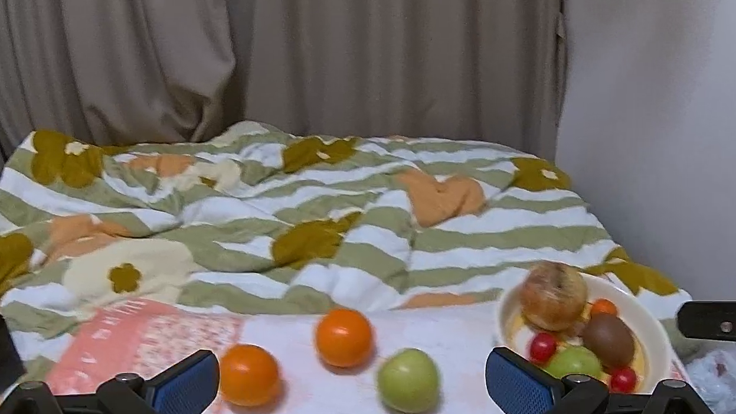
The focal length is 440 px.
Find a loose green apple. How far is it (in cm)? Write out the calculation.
Location: (408, 380)
Edge pixels: (375, 383), (441, 383)
Size in pixels = 441 − 375 = 66 px
Physical size ≈ 5.5 cm
Distance from the camera = focal length × physical size / size in pixels = 440 × 5.5 / 66 = 36.7 cm
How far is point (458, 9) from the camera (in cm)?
125.3
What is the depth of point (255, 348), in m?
0.37
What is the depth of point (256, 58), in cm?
131.1
